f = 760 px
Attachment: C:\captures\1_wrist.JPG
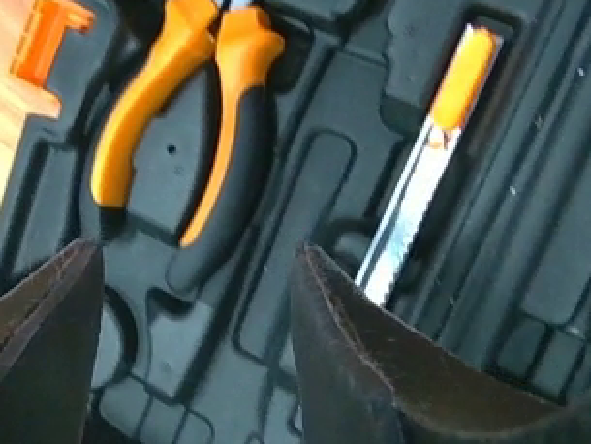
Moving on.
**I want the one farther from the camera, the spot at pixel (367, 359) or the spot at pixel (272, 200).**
the spot at pixel (272, 200)

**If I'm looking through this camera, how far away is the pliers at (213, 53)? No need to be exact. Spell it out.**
twenty-four centimetres

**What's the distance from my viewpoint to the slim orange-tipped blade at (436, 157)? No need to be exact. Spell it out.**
twenty-two centimetres

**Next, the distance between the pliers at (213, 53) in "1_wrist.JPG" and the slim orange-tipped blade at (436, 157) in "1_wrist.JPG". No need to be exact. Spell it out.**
eight centimetres

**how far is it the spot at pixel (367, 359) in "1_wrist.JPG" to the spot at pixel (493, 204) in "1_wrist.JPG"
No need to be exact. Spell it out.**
thirteen centimetres

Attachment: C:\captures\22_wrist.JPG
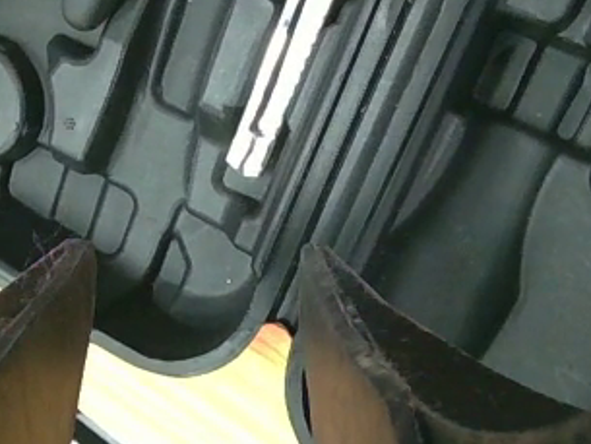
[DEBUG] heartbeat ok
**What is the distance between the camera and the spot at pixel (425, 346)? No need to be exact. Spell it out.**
ten centimetres

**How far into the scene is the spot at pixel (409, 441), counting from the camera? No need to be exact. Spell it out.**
seven centimetres

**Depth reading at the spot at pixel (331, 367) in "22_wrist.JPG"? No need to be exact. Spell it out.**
eleven centimetres

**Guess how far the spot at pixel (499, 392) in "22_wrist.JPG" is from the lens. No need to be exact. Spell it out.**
eight centimetres

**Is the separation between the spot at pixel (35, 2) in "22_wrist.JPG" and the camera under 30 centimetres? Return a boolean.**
true

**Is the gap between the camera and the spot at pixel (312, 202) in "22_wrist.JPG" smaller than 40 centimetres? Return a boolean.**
true

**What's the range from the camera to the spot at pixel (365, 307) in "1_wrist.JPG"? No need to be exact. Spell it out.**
eleven centimetres

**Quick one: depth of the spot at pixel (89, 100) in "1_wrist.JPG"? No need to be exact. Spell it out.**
twenty-four centimetres

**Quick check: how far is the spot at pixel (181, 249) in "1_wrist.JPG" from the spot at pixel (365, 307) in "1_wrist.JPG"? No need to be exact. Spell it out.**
fourteen centimetres

